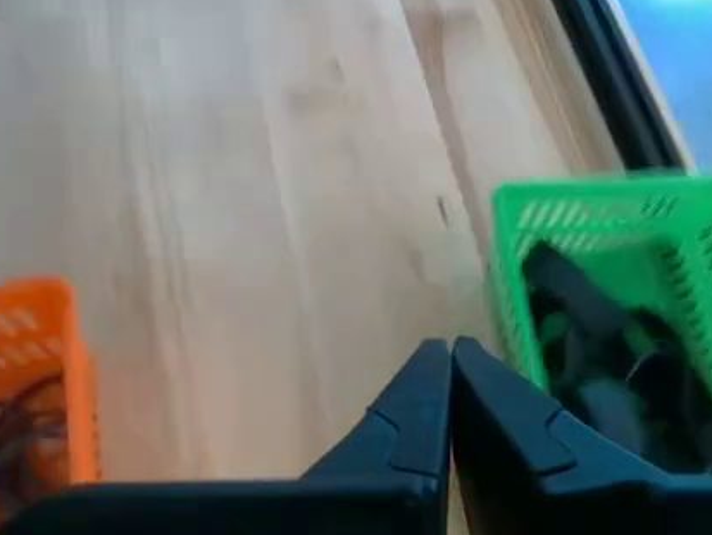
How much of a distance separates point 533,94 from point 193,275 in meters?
0.205

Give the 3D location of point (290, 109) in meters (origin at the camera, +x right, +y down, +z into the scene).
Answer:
(-0.033, -0.081, 0.290)

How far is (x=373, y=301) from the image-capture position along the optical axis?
25.8 centimetres

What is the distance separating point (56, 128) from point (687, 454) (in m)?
0.310

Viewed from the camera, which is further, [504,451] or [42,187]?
[42,187]

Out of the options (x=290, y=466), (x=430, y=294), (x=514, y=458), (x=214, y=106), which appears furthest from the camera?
(x=214, y=106)

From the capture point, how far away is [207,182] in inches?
10.70

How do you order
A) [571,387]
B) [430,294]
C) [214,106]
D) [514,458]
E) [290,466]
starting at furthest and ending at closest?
1. [214,106]
2. [430,294]
3. [290,466]
4. [571,387]
5. [514,458]

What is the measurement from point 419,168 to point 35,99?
18.8 cm

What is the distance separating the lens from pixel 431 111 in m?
0.297

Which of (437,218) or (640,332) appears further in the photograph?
(437,218)

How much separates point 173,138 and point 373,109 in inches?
3.96

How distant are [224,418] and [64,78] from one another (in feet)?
0.607

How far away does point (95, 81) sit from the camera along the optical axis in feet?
0.938

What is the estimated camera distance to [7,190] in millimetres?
262

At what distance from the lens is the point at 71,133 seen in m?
0.275

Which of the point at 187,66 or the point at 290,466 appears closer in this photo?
the point at 290,466

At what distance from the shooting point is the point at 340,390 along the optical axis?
243 mm

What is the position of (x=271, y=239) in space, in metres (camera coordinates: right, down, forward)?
(-0.038, -0.013, 0.264)

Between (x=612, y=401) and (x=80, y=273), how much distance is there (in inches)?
8.91

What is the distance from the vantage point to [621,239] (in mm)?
256

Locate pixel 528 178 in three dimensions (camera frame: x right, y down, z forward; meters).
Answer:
(0.091, -0.046, 0.287)

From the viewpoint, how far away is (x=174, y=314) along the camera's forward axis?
9.78 inches
